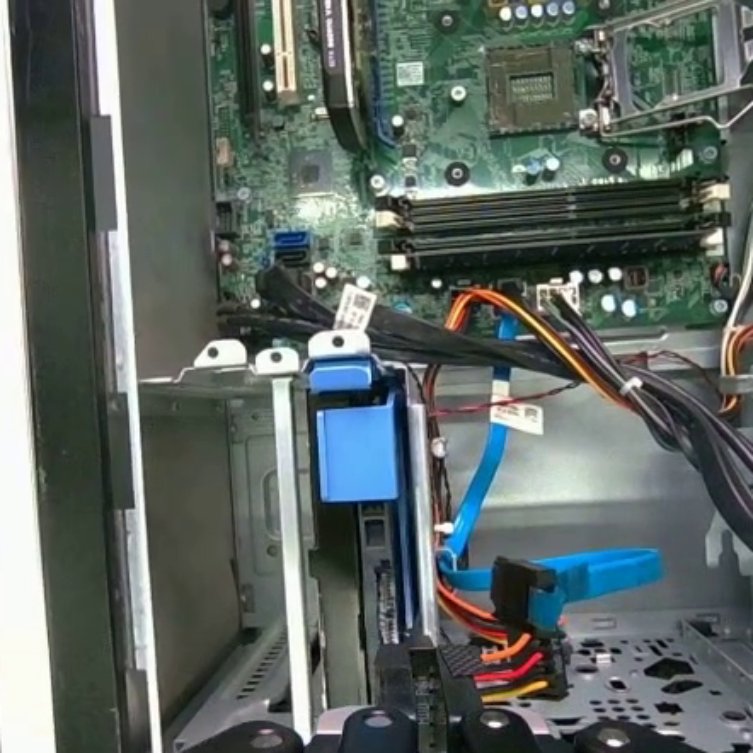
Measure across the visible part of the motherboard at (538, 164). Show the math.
True span ≈ 24.4 cm
Endpoints: (215, 164), (723, 164)
Span in pixels = 723 - 215 = 508 px
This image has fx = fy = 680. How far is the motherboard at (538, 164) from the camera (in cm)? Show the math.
Depth = focal length * true span / span in pixels = 680 * 24.4 / 508 = 32.7 cm
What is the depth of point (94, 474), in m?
0.178
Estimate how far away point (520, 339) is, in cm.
27.9
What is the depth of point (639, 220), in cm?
31.4
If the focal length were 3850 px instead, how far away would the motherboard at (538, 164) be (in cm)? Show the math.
Depth = focal length * true span / span in pixels = 3850 * 24.4 / 508 = 184.9 cm
